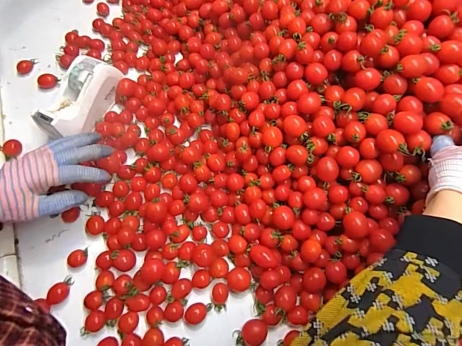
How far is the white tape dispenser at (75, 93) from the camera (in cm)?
47.4
